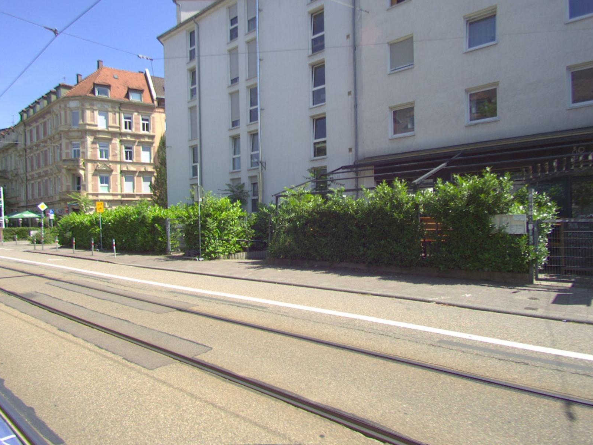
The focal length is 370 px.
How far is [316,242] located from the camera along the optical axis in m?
12.3

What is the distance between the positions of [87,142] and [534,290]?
144ft

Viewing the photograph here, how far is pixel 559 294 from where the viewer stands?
794cm

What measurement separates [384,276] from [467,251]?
2241 mm

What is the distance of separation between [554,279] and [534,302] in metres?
2.64

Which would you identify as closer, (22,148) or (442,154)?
(442,154)

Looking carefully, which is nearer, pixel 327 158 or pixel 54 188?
pixel 327 158

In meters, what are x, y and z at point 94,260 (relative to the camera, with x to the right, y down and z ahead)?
(-9.95, 1.83, 17.54)

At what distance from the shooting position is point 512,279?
907 centimetres

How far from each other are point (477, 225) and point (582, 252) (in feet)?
9.32

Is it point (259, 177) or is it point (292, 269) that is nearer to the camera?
point (292, 269)

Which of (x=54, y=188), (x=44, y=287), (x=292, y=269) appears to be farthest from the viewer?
(x=54, y=188)

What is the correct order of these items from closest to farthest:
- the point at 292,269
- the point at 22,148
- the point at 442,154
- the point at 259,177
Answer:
the point at 292,269
the point at 442,154
the point at 259,177
the point at 22,148

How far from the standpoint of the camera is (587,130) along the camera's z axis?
487 inches

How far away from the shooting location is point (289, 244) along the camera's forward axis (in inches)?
527

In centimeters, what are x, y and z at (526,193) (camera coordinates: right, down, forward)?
(643, -78, 1087)

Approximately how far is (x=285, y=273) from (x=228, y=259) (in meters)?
5.42

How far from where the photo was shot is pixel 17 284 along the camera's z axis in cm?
959

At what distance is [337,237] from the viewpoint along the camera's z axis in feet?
39.1

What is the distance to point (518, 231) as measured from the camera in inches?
354

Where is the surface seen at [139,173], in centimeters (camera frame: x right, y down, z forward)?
(-1874, -570, 4297)

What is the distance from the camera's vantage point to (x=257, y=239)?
719 inches

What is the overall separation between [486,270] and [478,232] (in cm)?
92
